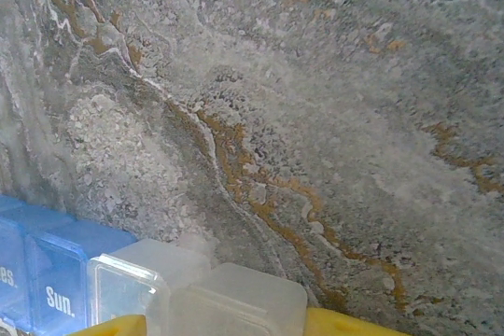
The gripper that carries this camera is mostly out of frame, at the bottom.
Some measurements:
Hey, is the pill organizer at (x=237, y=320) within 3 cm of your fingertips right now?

yes

